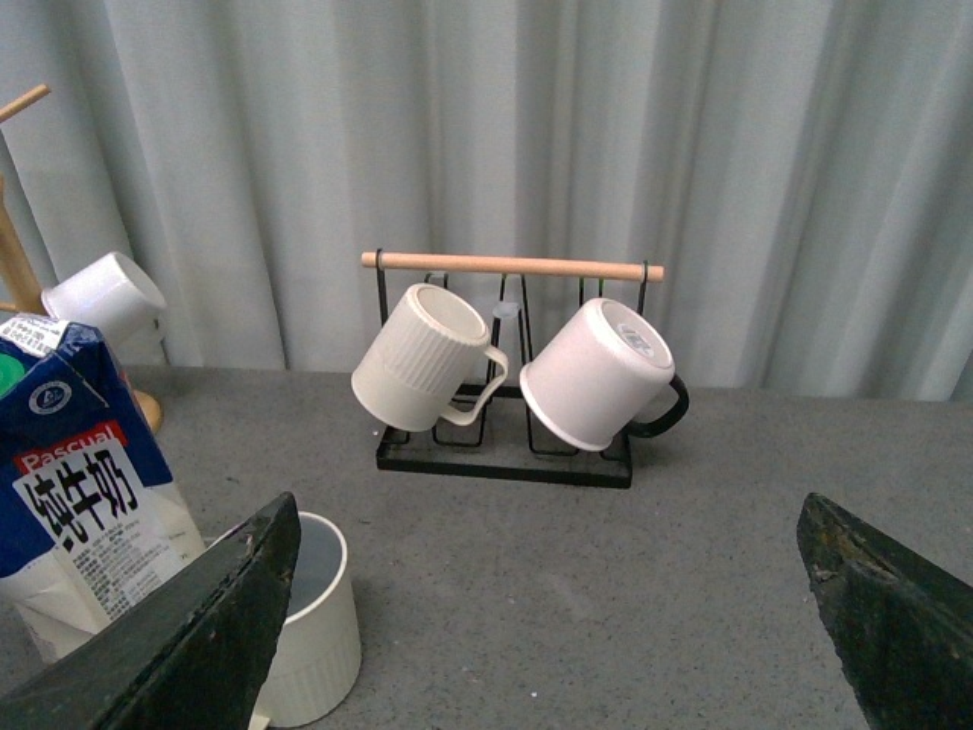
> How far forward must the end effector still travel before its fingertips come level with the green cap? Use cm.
10.0cm.
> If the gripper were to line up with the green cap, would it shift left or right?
Left.
